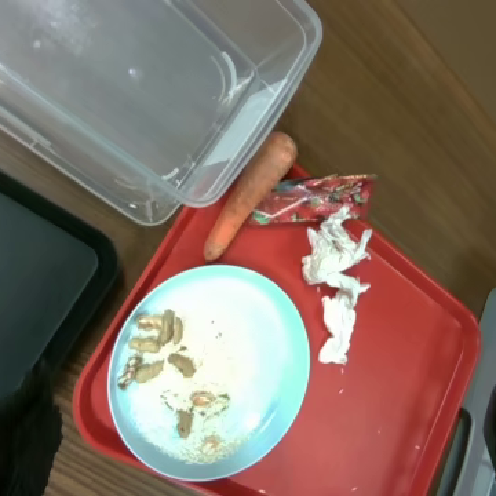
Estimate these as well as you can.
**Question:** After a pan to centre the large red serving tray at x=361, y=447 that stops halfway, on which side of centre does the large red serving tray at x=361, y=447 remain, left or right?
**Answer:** Right.

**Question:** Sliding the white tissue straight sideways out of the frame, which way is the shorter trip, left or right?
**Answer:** Right.

